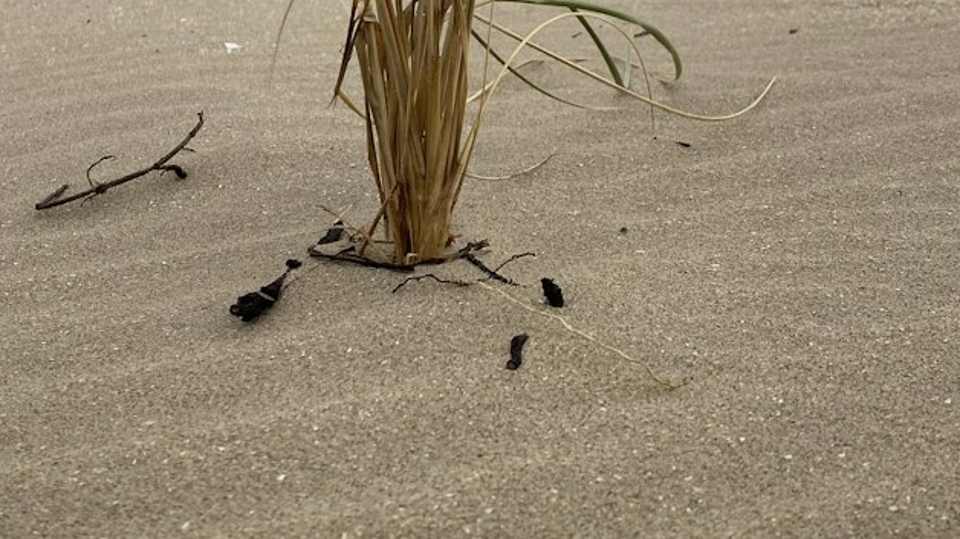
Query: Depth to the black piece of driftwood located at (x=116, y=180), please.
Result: about 1.64 m
